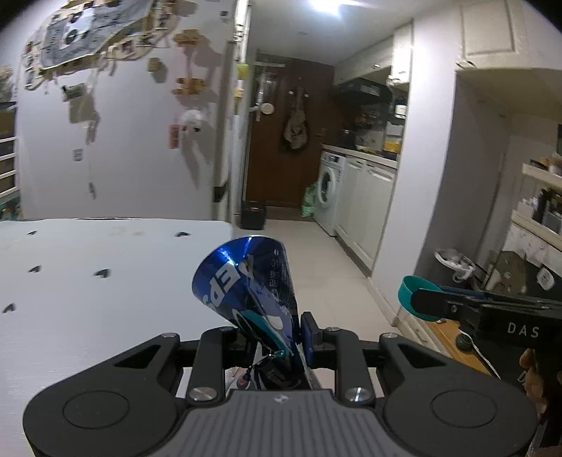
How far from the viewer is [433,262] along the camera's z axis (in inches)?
48.62

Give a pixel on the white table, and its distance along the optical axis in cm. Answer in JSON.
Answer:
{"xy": [87, 274], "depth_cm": 32.9}

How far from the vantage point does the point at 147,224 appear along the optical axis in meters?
0.528

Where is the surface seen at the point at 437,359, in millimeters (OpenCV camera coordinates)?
(52, 34, 71)

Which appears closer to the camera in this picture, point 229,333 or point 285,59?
point 229,333

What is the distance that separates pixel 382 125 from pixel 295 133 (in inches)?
40.37

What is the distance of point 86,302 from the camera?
0.900 feet

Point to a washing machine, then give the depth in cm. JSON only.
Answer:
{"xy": [328, 190], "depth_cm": 260.9}

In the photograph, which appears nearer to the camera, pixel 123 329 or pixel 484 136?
pixel 123 329

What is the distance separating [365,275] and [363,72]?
1.841m

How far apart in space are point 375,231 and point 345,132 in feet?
4.667

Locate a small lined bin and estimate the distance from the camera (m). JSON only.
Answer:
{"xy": [453, 262], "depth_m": 1.130}

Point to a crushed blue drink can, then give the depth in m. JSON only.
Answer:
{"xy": [245, 278], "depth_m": 0.102}

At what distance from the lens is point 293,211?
324.9 centimetres

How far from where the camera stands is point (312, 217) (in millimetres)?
3132

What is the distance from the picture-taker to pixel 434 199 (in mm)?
1133

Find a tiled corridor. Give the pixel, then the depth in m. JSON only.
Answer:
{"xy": [316, 253], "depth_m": 2.258}

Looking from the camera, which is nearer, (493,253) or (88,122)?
(88,122)

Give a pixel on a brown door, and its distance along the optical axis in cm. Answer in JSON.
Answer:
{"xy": [281, 141], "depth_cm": 289.7}

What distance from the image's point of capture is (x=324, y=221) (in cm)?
279.7

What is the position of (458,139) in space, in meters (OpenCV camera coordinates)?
(0.876, -0.575, 0.971)

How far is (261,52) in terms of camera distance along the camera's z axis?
2310mm

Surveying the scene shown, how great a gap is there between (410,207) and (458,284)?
51.0 cm
